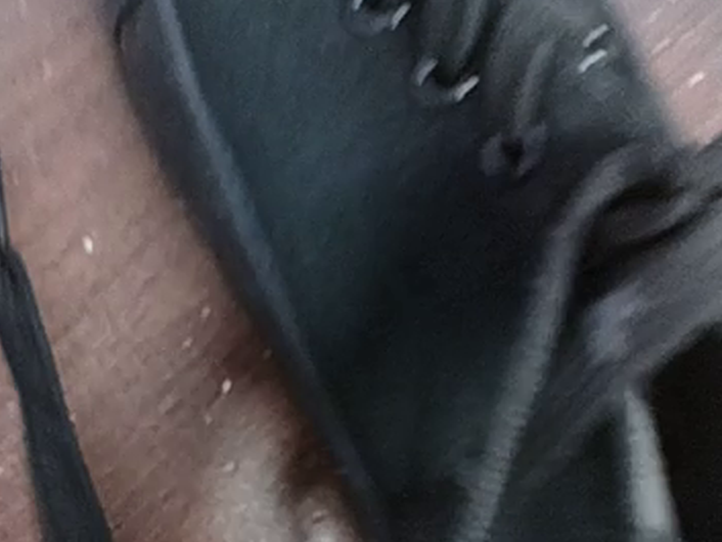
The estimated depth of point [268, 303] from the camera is 0.107m.
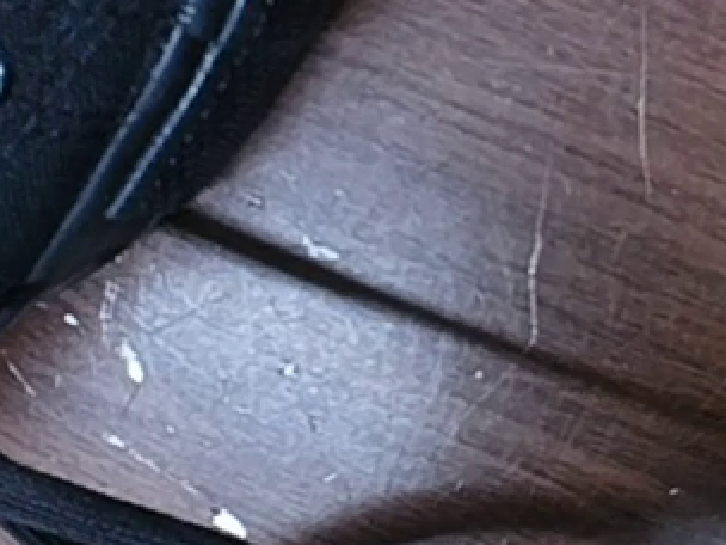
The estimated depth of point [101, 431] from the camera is 0.143m.
